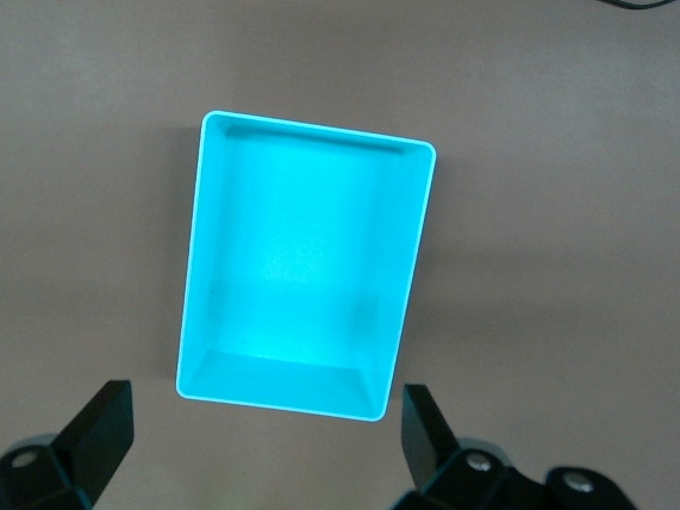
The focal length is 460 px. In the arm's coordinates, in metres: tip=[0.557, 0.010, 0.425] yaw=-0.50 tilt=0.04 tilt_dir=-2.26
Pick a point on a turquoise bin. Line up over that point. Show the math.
Turquoise bin: pixel (311, 211)
Spot straight below the gripper: (292, 220)
Error right in the picture ~ 0.023 m
Error up in the picture ~ 0.012 m
Picture right, in the arm's axes = (cos(yaw), sin(yaw)) = (cos(-0.50), sin(-0.50)) = (0.878, -0.479)
Picture up, in the arm's axes = (-sin(yaw), cos(yaw)) = (0.479, 0.878)
Move = error right * picture right + error up * picture up = 0.023 * (0.878, -0.479) + 0.012 * (0.479, 0.878) = (0.026, 0.000) m
Target = tip + move = (0.557, 0.010) + (0.026, 0.000) = (0.583, 0.010) m
Distance to move = sqrt(0.026**2 + 0.000**2) = 0.026 m
Lined up to begin with (within 0.02 m)? 0.026 >= 0.02, so no
